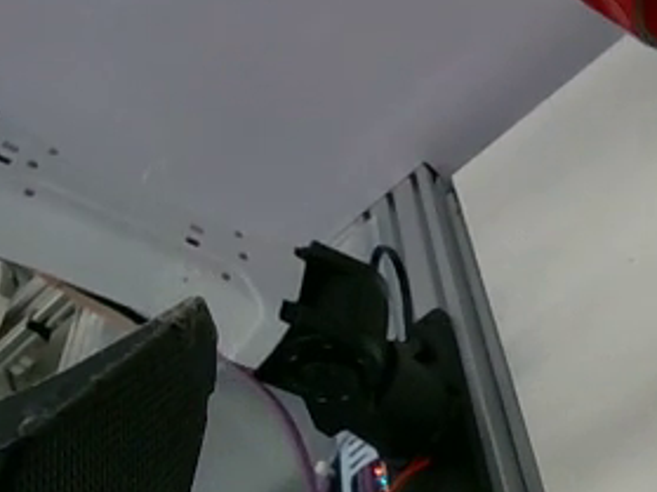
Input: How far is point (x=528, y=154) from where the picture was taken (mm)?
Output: It's roughly 745 millimeters from the lens.
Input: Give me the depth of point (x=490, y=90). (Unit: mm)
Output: Roughly 830 millimeters.
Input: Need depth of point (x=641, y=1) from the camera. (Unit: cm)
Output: Close to 20 centimeters.
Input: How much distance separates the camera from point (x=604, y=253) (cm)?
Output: Its depth is about 60 centimeters.
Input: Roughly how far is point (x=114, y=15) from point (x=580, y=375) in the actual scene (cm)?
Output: 48 centimeters
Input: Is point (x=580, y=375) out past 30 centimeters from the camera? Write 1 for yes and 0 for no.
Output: 1
